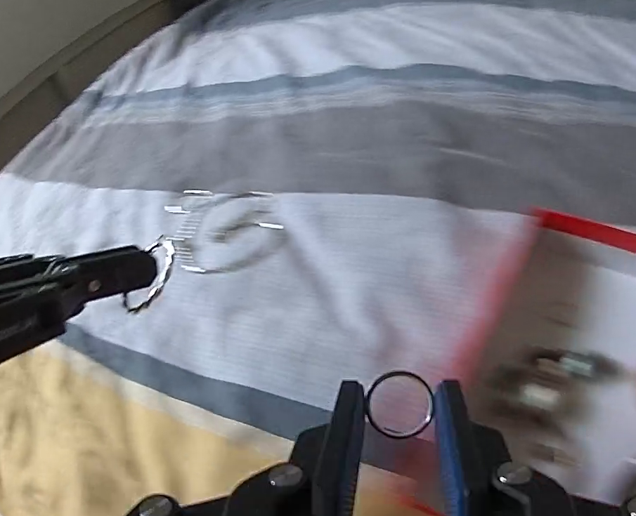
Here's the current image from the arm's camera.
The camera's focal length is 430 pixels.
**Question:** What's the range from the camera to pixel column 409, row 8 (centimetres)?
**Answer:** Approximately 71.8 cm.

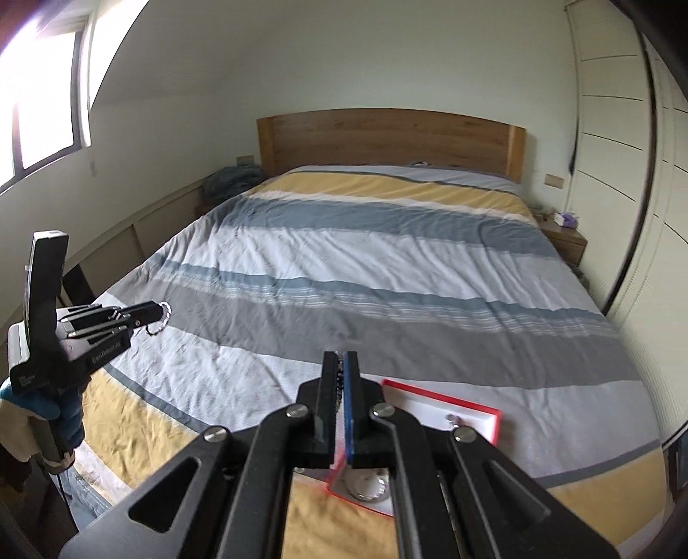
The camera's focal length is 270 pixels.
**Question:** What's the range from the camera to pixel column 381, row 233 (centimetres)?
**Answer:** Approximately 92.1 cm.

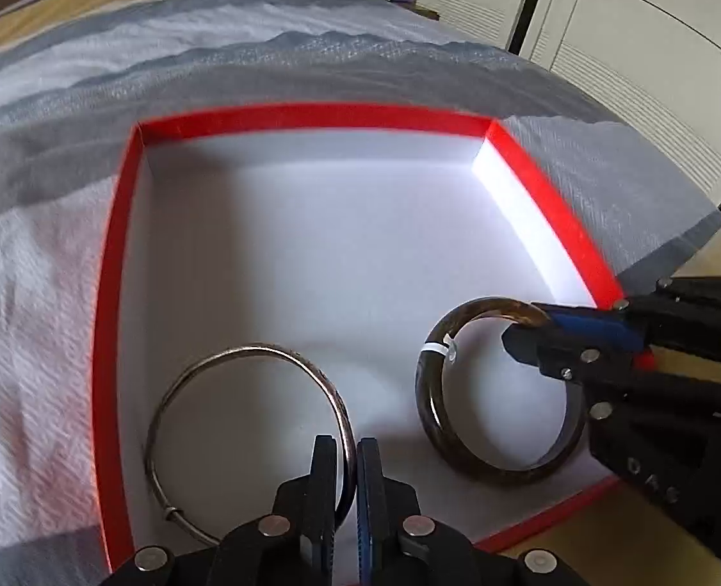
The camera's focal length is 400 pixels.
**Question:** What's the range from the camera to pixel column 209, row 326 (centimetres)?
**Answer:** Approximately 14.6 cm.

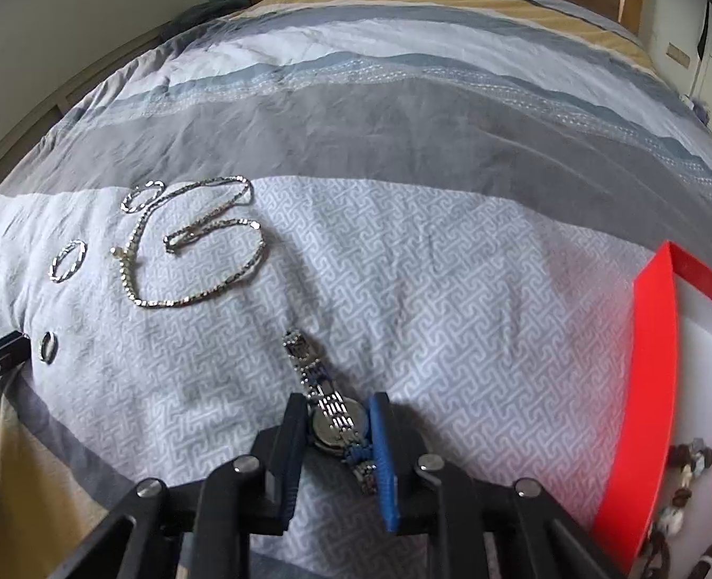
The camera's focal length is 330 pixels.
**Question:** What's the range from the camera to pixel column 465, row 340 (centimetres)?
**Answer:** Approximately 12.0 cm.

